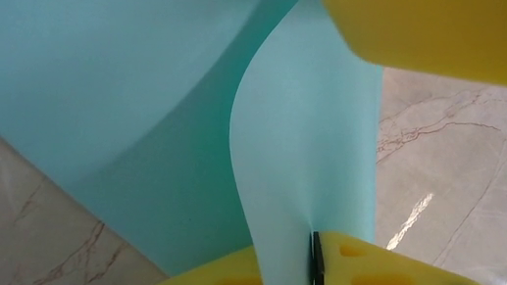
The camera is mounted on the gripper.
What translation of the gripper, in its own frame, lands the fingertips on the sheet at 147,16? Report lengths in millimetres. Go 32 mm to the left, 55 mm up and 6 mm forward.
